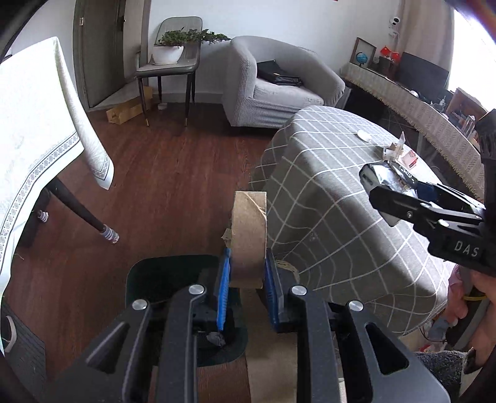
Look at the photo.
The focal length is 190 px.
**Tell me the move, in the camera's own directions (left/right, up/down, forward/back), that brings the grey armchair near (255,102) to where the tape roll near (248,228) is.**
left: 0.051 metres, down: 0.583 metres and back: 0.836 metres

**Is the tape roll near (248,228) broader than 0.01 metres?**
yes

